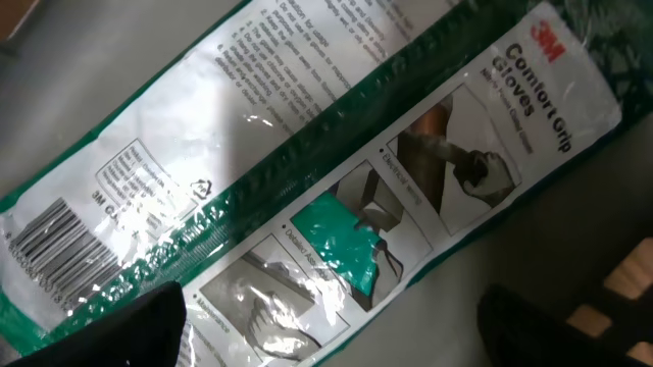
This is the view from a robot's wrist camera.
* **tip-to-packet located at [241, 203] offset (mm):** left by 34; up by 8; forward by 44
* **the white barcode label located at [64, 258] horizontal side vs hand:** left
* **camera depth of the white barcode label located at [64, 258] (mm):** 132
